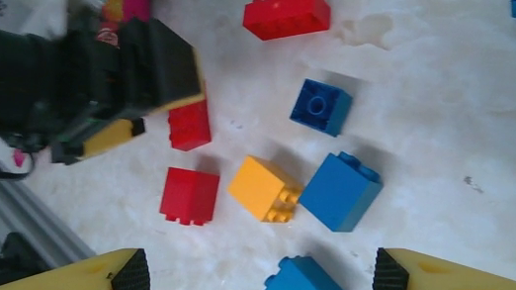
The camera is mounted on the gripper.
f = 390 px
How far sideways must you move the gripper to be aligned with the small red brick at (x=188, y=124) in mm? left 62
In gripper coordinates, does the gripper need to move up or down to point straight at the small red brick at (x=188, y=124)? down
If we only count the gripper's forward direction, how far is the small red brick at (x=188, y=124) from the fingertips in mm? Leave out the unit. 237
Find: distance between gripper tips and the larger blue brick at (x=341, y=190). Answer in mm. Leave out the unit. 152
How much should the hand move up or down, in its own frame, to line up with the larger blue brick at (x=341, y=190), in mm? down 69
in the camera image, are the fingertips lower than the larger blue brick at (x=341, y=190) yes
